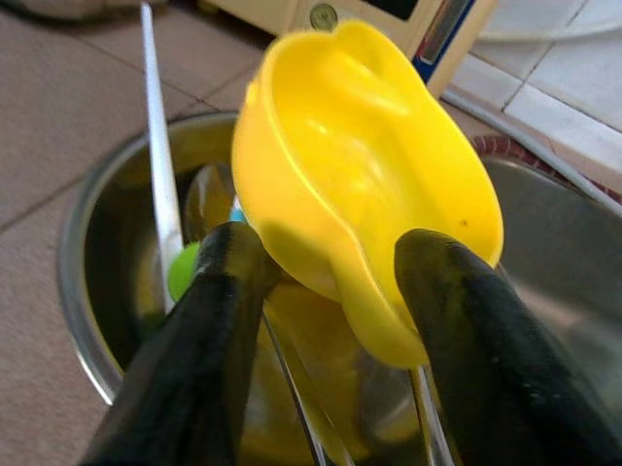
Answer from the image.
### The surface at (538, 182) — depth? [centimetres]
Depth: 37.9 cm.

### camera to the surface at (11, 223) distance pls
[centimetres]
It's 13.3 cm away.

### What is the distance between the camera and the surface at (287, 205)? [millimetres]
112 mm, roughly.

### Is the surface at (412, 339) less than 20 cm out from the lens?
yep

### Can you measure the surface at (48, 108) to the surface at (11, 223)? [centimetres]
roughly 7.1 cm

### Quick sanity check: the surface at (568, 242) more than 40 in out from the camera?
nope

